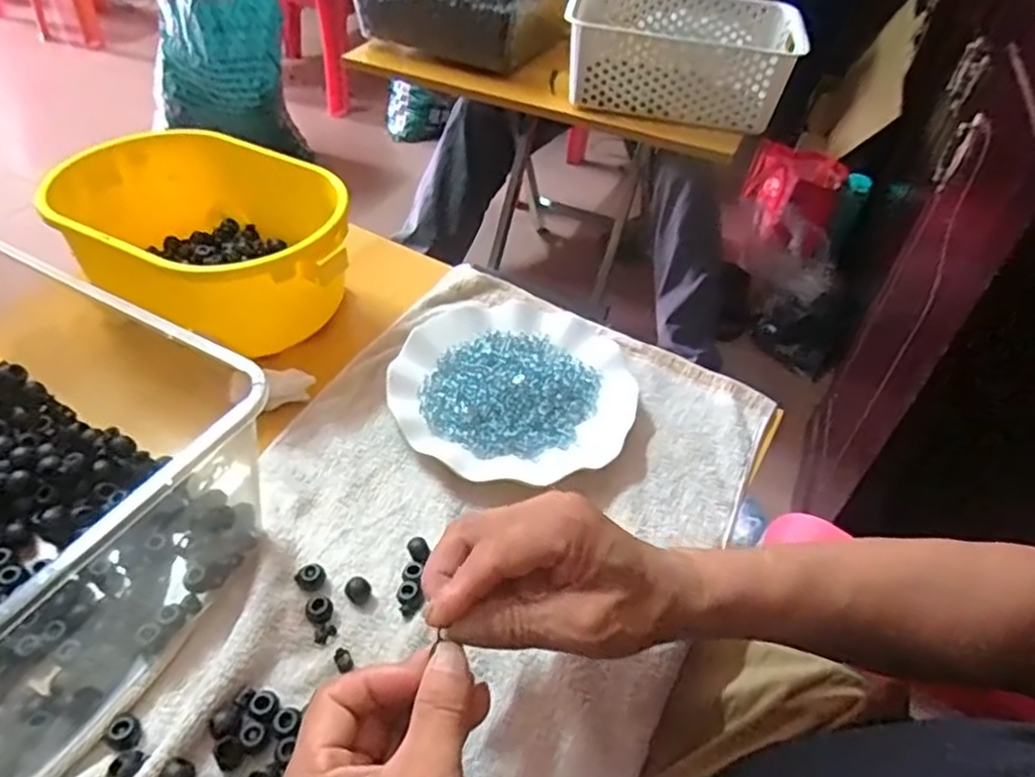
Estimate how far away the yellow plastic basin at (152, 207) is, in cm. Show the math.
Opposite edges: (47, 173), (337, 309)
True size ≈ 25.9 cm
Size in the image = √((337 - 47)² + (309 - 173)²) = 320 px
Focal length ≈ 690 px
Depth = focal length × true size / size in the image = 690 × 25.9 / 320 = 55.8 cm
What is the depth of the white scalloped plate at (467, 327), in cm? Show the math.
Opposite edges: (385, 392), (638, 392)
True size ≈ 19.4 cm
Size in the image = 638 - 385 = 253 px
Depth = focal length × true size / size in the image = 690 × 19.4 / 253 = 52.9 cm
